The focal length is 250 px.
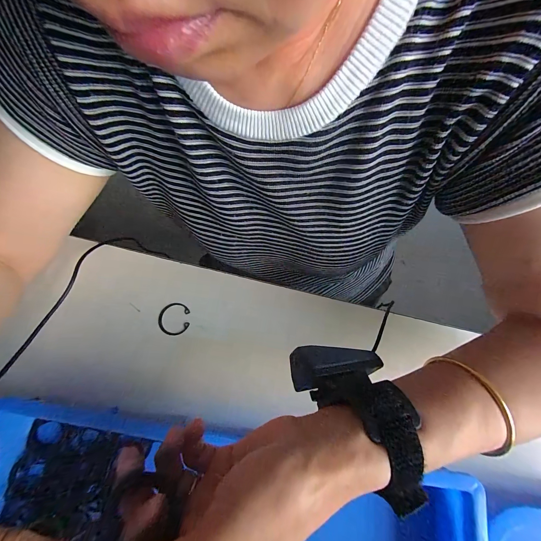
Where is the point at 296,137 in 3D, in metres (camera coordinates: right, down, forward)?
(0.017, -0.085, 0.159)

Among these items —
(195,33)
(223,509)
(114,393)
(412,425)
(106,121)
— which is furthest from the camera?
(114,393)

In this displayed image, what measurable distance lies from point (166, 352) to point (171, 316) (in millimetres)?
39

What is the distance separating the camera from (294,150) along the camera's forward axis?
0.168 m

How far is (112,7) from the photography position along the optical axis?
0.055m

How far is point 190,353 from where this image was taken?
28.2 cm

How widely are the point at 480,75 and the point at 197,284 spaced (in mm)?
284

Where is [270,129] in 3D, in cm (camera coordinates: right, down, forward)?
(0.0, -8.9, 15.9)

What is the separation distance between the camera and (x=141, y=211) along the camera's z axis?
35.2cm

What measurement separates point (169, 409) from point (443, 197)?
1.038ft

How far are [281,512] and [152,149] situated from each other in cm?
24.6

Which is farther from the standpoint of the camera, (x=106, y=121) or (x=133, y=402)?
(x=133, y=402)

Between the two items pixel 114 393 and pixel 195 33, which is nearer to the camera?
pixel 195 33

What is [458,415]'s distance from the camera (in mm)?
145

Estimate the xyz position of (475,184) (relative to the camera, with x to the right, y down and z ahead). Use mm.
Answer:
(136, -57, 167)

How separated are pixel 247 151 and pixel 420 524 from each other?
1.172 feet

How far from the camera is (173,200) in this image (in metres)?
0.246

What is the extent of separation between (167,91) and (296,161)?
0.091 metres

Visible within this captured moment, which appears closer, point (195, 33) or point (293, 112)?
point (195, 33)

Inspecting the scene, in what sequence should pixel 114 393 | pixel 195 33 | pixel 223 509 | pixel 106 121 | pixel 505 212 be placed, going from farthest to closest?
pixel 114 393 → pixel 106 121 → pixel 505 212 → pixel 223 509 → pixel 195 33

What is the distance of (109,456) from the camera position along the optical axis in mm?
241

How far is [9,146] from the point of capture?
0.626ft

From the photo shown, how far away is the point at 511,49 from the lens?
0.115 m
